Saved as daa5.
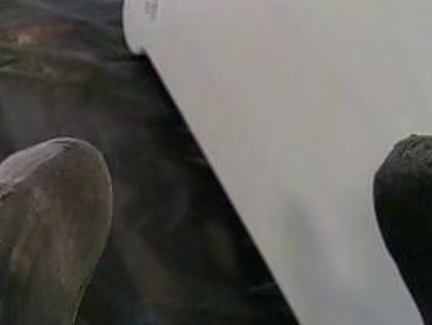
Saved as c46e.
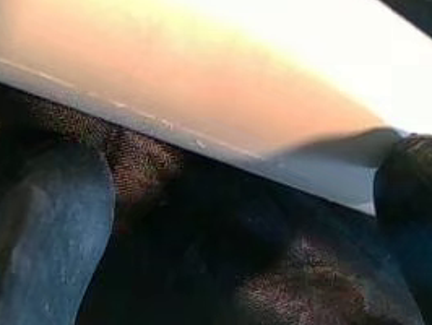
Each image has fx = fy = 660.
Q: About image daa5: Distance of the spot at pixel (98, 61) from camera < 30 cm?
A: no
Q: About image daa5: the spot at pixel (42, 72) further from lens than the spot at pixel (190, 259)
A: yes
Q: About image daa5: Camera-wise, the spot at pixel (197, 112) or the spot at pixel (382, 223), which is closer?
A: the spot at pixel (382, 223)
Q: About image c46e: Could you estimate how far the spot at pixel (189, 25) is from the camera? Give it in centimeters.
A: 8.1 cm
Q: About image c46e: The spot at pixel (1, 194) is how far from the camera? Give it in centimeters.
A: 7.4 cm
